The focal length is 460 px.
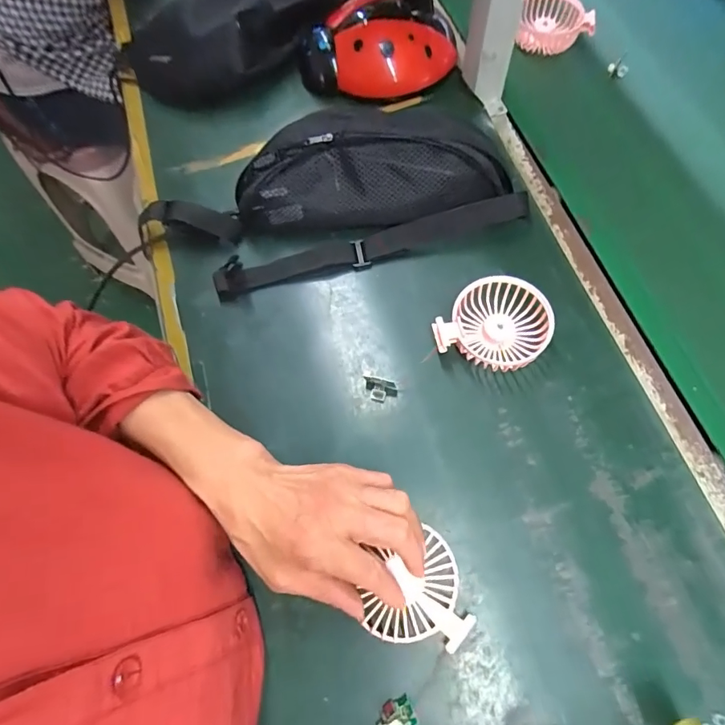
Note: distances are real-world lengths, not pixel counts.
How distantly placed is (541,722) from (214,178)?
2.011 feet

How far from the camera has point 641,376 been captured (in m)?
0.41

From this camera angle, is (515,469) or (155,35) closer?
(515,469)

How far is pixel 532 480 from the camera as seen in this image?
380mm

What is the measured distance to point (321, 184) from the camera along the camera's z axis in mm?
463

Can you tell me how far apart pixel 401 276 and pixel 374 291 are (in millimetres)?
33

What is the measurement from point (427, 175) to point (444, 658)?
1.385 ft

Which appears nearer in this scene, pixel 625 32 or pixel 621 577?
pixel 621 577

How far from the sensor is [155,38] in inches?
22.80

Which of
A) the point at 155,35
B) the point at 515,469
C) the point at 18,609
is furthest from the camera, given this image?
the point at 155,35

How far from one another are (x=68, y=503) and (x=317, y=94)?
535mm

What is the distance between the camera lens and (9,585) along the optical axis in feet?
0.69

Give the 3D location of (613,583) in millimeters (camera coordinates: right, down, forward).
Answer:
(198, 173, 343)

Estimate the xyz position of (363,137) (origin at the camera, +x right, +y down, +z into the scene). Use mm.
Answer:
(3, -216, 446)

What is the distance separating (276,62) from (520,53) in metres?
0.32

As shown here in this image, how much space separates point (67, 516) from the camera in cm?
25.1

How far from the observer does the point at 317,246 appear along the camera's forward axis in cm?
48.8

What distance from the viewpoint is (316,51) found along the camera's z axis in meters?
0.56

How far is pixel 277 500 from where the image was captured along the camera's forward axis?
12.12 inches

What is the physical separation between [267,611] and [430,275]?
337mm

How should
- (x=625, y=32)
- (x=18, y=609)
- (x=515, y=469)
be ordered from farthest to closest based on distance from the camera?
(x=625, y=32), (x=515, y=469), (x=18, y=609)

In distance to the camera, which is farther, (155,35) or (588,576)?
(155,35)

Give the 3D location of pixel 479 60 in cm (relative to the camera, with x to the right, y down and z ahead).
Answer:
(13.2, -33.6, 51.1)
